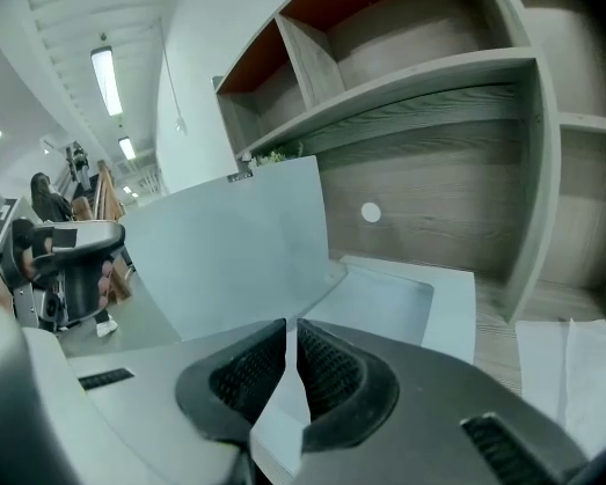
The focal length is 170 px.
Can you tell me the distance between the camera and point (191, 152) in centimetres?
114.0

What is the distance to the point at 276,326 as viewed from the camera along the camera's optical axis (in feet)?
0.312

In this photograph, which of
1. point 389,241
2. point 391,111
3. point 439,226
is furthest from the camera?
point 389,241

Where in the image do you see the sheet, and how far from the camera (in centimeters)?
(380,302), 28.8 centimeters

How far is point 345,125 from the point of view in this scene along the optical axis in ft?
1.047

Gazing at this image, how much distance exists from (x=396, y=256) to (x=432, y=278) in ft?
0.538

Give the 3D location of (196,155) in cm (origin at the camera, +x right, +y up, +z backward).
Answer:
(-80.0, 65.5, -109.8)

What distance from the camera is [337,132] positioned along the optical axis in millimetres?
341

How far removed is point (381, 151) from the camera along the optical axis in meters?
0.312

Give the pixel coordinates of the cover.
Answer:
[231, 263]

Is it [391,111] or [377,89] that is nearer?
[377,89]

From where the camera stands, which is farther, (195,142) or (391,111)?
(195,142)

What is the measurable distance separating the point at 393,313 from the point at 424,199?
0.221 m

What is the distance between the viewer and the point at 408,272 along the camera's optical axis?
276mm

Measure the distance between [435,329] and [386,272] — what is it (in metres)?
0.135

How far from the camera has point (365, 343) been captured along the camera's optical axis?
0.249 ft

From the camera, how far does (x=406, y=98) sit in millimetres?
217

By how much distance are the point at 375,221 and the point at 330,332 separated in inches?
14.40

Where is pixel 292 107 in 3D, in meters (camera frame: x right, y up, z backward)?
(-0.024, 0.357, -0.387)
